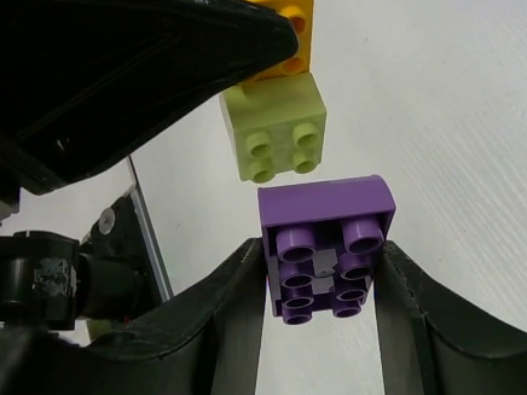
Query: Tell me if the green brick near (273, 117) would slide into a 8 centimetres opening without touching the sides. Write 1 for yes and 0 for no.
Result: 1
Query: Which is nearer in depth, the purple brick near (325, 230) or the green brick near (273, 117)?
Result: It's the purple brick.
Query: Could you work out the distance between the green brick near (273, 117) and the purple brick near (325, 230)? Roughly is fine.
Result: About 5 centimetres, straight-line.
